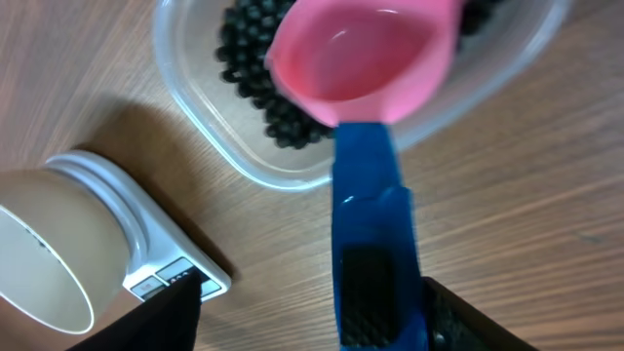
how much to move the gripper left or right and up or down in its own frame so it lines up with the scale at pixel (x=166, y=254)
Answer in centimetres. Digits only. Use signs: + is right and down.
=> -14.9, 14.0
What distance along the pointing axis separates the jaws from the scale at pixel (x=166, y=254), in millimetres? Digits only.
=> 190
